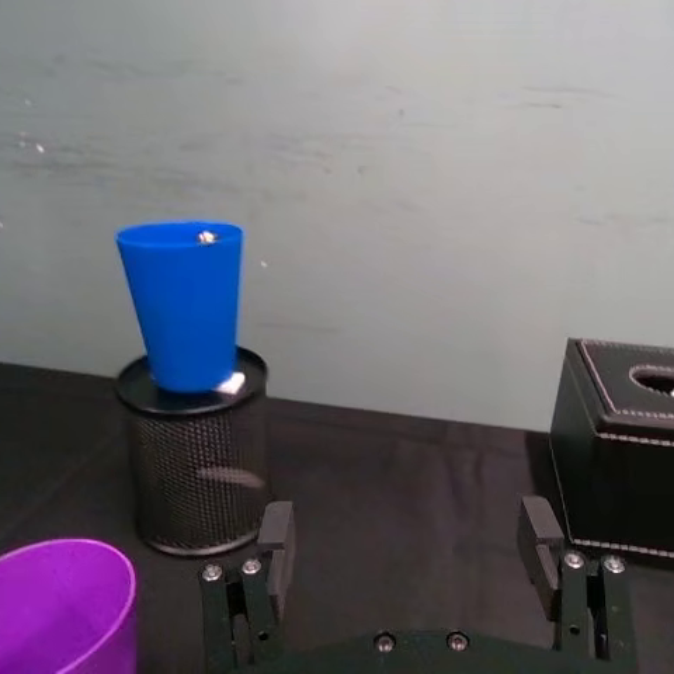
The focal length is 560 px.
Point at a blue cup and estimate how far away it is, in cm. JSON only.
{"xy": [184, 266], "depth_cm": 25.7}
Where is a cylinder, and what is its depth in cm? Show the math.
Location: (195, 445)
Endpoints: (130, 461), (266, 447)
Size in pixels = sqrt((266 - 130)^2 + (461 - 447)^2) = 137 px
Actual size ≈ 7.3 cm
Distance from the camera = focal length * actual size / size in pixels = 560 * 7.3 / 137 = 29.8 cm
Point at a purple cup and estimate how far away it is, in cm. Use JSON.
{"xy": [49, 607], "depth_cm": 21.5}
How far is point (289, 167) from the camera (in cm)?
72.3
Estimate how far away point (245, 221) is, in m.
0.759
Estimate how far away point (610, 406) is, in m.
0.307
